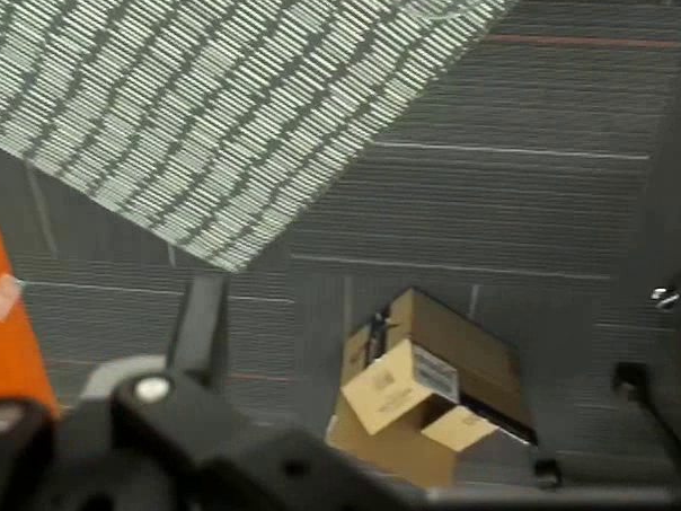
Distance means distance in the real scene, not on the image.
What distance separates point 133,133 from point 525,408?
1153mm

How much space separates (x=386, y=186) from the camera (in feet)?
4.78

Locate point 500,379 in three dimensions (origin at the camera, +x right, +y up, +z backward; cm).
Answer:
(30.6, -23.9, -163.7)

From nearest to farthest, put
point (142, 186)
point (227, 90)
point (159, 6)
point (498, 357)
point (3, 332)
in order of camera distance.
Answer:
point (159, 6), point (227, 90), point (142, 186), point (498, 357), point (3, 332)

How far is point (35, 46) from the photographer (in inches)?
26.27

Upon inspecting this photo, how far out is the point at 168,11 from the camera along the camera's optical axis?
2.104 feet

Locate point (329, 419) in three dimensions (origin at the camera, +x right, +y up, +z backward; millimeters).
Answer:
(-27, -377, -1936)

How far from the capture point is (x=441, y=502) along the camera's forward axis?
0.289 feet

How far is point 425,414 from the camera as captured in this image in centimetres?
161.3

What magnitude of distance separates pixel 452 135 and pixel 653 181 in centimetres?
34.1

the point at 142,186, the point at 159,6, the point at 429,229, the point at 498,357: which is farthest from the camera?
the point at 498,357

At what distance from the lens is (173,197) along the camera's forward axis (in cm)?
77.3

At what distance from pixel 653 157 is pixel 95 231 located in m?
1.00

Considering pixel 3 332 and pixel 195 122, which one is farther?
pixel 3 332

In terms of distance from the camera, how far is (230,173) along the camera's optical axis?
749mm

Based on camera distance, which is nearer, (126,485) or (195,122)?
(126,485)

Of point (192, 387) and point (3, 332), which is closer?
point (192, 387)

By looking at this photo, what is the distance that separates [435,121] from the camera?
135.4 centimetres

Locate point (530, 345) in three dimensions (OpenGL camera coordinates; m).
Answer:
(0.379, -0.180, -1.702)

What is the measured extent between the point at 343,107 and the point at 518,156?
754 millimetres

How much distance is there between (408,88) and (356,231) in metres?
0.86

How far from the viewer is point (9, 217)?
1559 mm

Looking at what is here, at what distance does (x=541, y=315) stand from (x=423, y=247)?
284 millimetres
